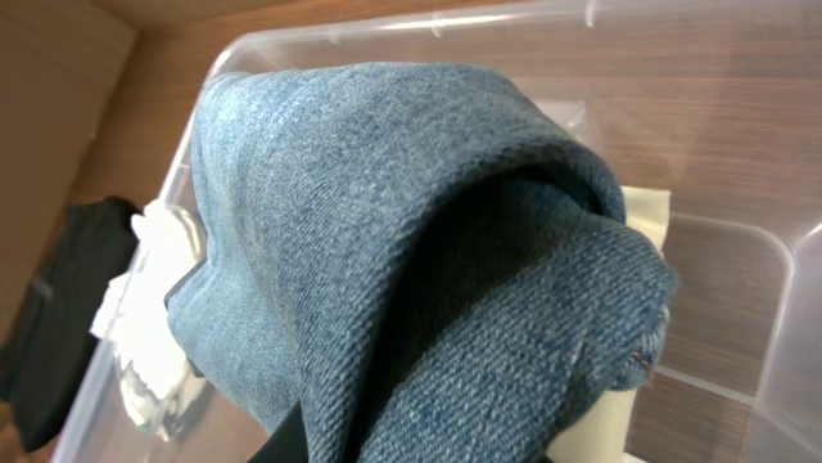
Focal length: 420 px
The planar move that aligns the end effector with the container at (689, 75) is 15.1 centimeters right and 5.5 centimeters up.
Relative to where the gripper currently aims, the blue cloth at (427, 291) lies 0.3 centimeters right and 3.5 centimeters up.
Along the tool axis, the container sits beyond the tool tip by 16.6 centimeters.
